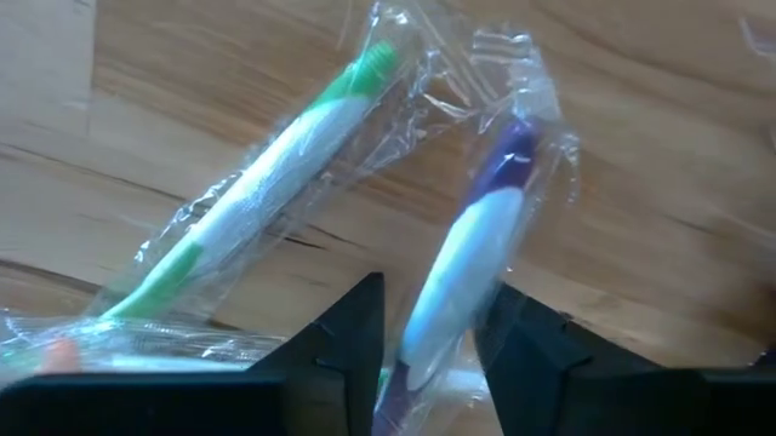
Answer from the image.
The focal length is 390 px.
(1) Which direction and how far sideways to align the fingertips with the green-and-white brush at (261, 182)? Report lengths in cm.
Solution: Maybe 4.1 cm left.
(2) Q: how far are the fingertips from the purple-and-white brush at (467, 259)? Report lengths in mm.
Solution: approx 22 mm
